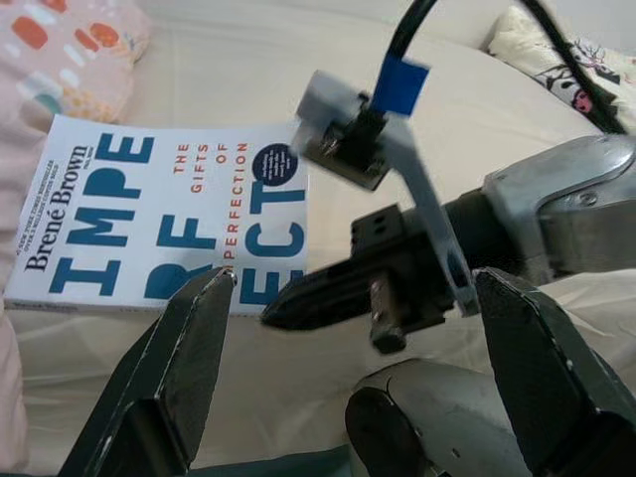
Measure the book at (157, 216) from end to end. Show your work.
Actual size ≈ 19.3 cm
Endpoints: (22, 212), (305, 222)
Size in pixels = √((305 - 22)² + (222 - 212)²) = 283 px
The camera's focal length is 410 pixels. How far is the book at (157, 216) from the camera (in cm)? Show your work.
Distance = focal length · actual size / size in pixels = 410 · 19.3 / 283 = 28.0 cm
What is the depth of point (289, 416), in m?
0.371
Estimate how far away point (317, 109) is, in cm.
15.8
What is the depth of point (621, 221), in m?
0.164
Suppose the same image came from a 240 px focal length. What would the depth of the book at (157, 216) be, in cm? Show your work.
Distance = focal length · actual size / size in pixels = 240 · 19.3 / 283 = 16.4 cm
